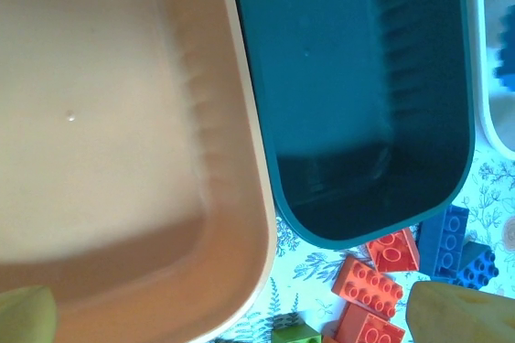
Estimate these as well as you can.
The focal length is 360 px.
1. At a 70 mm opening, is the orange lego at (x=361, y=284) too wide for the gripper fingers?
No.
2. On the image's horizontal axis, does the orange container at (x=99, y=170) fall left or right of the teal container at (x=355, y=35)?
Left.
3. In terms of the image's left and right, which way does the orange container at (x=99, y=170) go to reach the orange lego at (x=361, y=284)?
Right.
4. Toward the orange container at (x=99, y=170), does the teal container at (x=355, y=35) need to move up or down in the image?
Down.
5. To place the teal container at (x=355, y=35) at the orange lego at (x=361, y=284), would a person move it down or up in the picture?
Down.
